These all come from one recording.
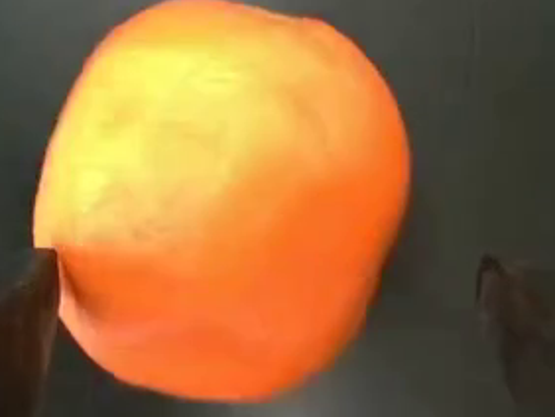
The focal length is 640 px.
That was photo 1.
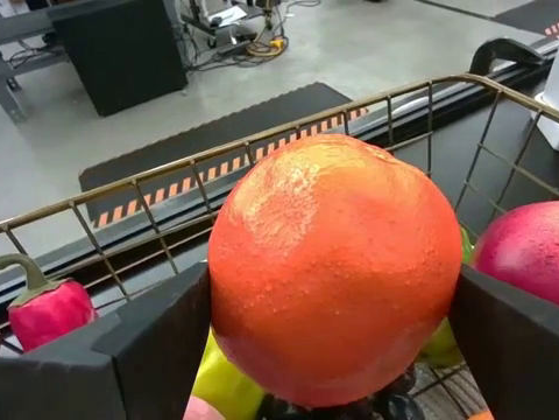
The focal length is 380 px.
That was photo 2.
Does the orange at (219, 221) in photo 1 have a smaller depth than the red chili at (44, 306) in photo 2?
Yes
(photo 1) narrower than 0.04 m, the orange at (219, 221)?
No
